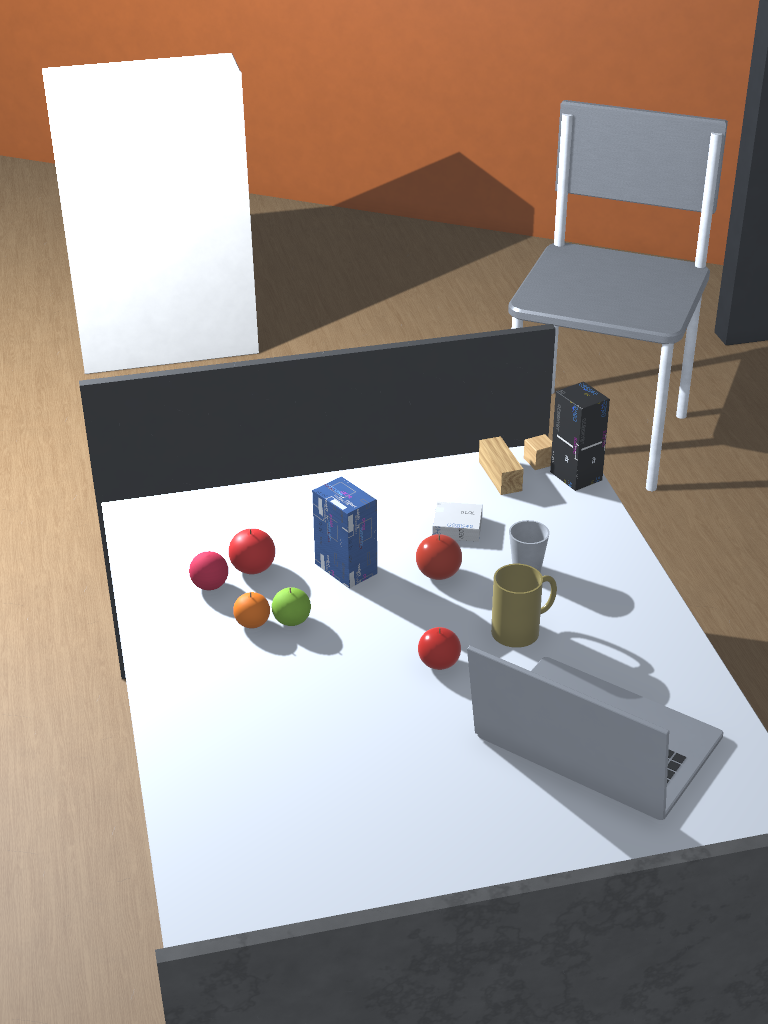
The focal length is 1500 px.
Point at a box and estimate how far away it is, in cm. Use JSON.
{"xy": [458, 520], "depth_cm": 267.9}
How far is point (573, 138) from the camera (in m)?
3.852
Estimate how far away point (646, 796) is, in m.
2.107
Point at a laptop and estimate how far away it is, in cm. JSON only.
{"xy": [589, 730], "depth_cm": 208.6}
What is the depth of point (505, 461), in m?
2.794
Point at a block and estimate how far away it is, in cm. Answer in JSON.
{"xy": [500, 465], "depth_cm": 278.3}
